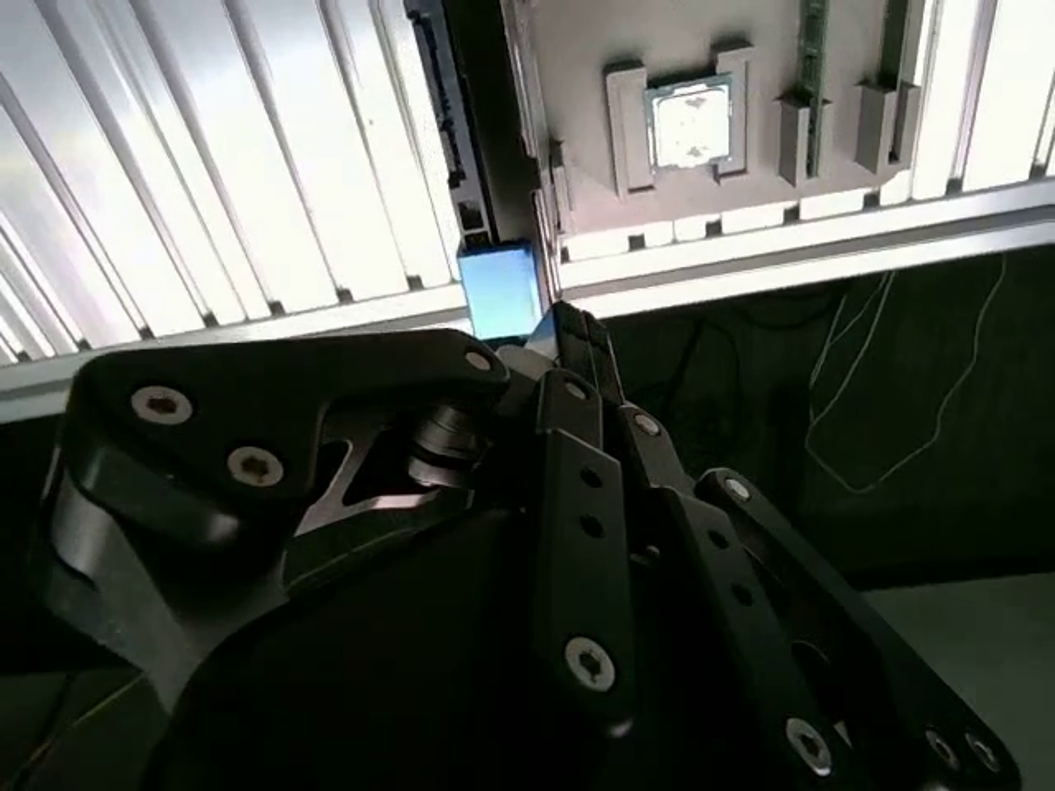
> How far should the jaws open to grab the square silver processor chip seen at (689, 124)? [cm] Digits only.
3.6
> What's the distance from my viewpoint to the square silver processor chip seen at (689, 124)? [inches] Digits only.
11.3
